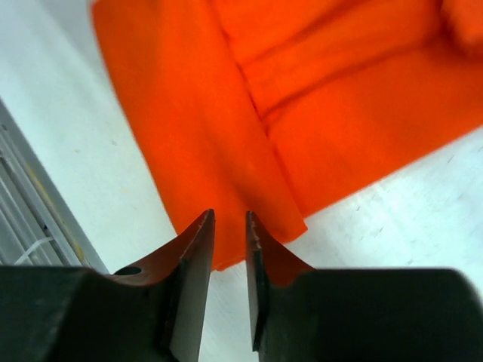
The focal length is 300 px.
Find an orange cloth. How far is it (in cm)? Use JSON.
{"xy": [269, 107], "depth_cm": 19.6}
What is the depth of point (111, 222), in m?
0.240
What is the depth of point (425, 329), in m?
0.030
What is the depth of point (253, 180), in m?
0.188
